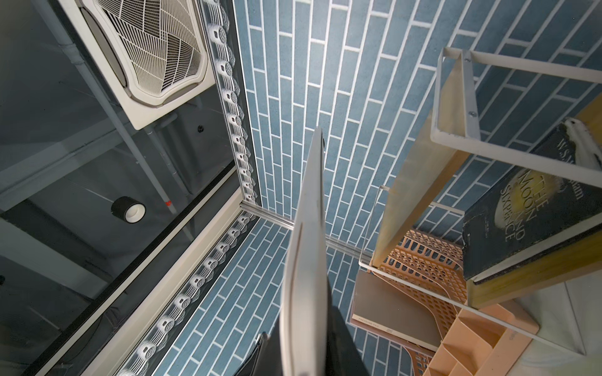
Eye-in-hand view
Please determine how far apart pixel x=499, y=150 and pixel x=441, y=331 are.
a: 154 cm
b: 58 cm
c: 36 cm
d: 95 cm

b

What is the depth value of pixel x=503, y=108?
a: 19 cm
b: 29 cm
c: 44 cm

c

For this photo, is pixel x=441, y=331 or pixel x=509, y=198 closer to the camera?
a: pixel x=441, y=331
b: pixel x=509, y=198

b

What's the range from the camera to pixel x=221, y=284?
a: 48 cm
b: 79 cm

b

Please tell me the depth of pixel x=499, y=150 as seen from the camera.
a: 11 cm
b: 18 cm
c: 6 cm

b

